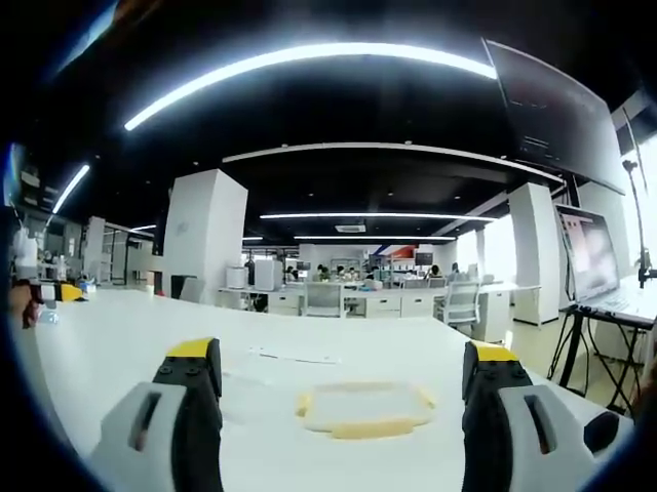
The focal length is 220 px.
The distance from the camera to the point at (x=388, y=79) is 1.7 meters.
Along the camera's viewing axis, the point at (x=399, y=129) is 2.5 meters out.
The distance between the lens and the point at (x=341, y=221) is 5.3 meters.
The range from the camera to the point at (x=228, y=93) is 1.7 meters.
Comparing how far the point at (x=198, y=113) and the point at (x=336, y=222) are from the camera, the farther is the point at (x=336, y=222).
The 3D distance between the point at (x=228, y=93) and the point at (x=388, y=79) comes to 1.8 meters.
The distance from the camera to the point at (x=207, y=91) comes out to 1.6 meters.
